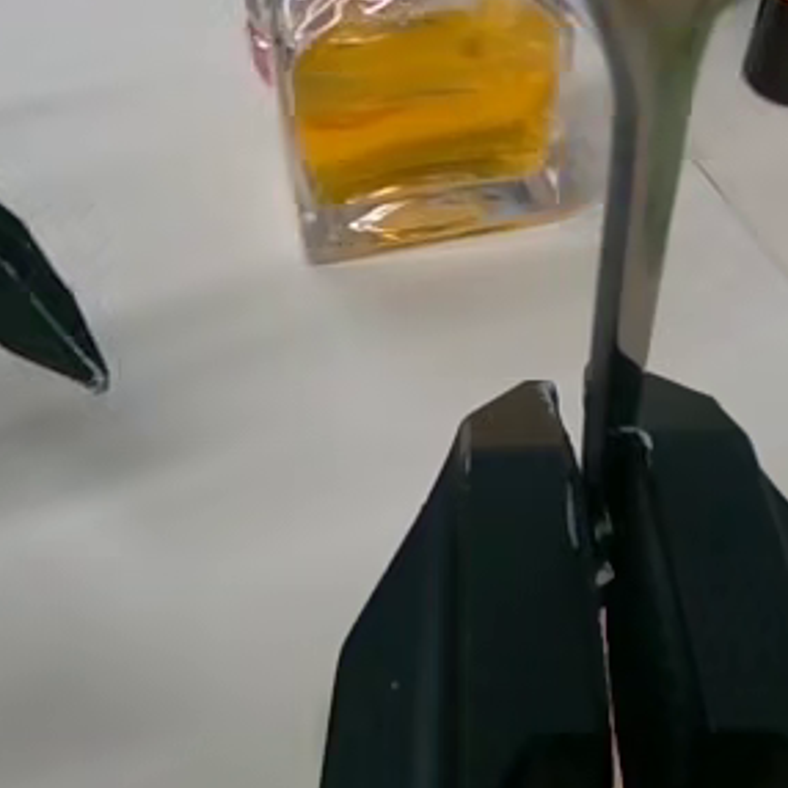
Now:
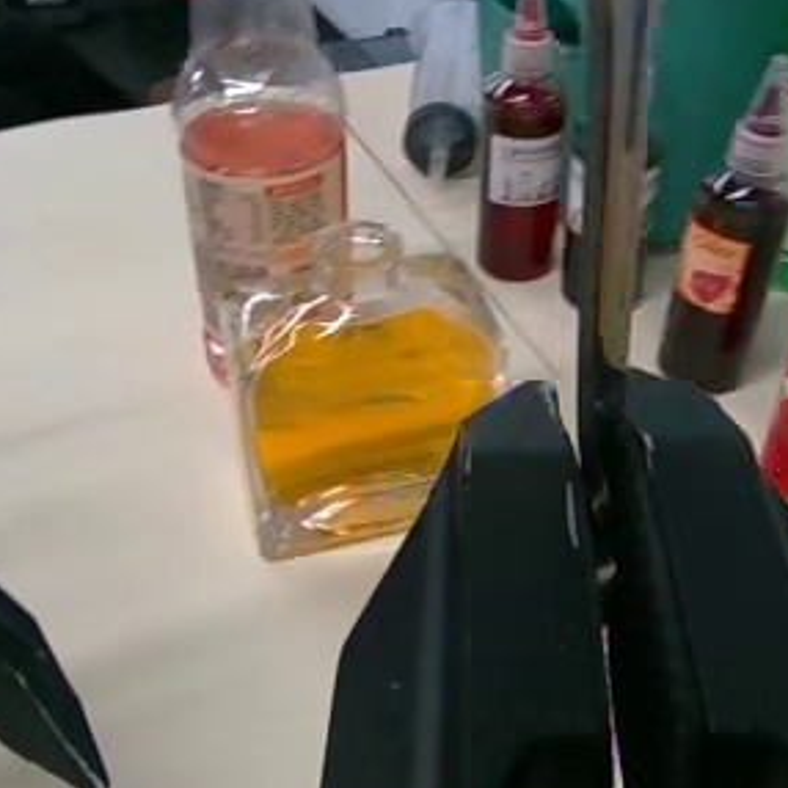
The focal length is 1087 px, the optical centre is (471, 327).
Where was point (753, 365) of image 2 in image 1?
out of view
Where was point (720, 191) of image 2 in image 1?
out of view
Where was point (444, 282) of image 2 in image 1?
out of view
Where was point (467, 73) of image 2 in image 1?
out of view
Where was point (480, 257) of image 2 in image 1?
out of view
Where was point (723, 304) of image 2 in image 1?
out of view
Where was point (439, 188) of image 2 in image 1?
out of view
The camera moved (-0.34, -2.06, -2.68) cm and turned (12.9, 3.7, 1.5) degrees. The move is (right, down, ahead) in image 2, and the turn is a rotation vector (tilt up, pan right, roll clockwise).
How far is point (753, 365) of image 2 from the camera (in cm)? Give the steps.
In image 1: out of view, so can't triangulate
Estimated depth ≈ 47.4 cm
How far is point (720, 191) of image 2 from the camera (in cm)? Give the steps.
In image 1: out of view, so can't triangulate
Estimated depth ≈ 41.5 cm
